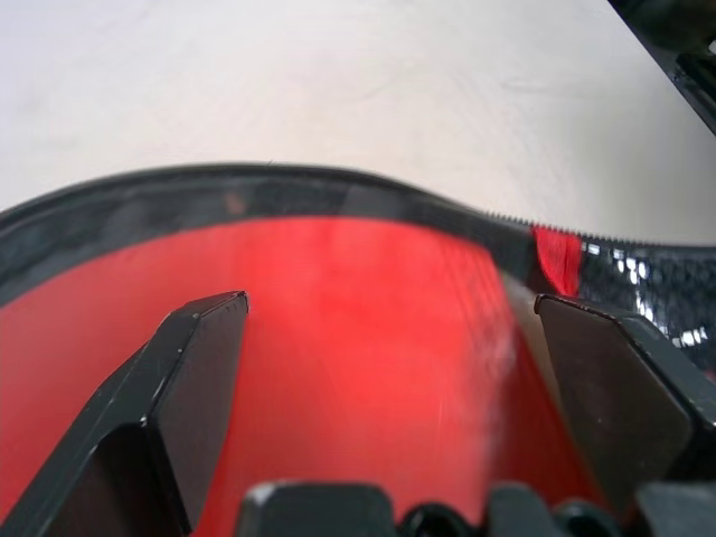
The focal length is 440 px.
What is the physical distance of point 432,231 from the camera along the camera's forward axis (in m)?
0.124

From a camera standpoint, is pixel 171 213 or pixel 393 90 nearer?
pixel 171 213

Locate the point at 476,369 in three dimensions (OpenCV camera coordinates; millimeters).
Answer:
(27, 23, 103)

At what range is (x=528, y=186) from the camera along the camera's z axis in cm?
18.4

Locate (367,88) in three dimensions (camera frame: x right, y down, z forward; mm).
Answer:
(4, -89, 219)

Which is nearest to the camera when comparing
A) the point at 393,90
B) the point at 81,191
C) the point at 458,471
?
the point at 458,471

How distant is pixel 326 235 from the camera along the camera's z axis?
4.82 inches

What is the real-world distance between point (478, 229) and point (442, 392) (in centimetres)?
4.8

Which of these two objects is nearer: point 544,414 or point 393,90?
point 544,414

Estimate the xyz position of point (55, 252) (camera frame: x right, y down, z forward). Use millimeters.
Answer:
(-78, -4, 113)

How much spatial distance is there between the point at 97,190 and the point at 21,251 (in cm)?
2.5

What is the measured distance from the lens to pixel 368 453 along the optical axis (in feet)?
0.300

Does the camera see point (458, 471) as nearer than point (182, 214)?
Yes

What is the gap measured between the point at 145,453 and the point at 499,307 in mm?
84

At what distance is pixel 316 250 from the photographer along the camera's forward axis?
4.71 inches

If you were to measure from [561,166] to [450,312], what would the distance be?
120 millimetres

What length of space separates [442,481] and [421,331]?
0.033 meters

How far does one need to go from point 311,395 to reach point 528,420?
4.8 cm

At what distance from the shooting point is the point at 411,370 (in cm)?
10.2

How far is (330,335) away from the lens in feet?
0.348

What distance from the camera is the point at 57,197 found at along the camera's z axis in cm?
12.2

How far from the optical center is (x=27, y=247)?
11.2 cm

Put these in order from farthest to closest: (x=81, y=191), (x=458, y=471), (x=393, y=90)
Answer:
(x=393, y=90) > (x=81, y=191) > (x=458, y=471)
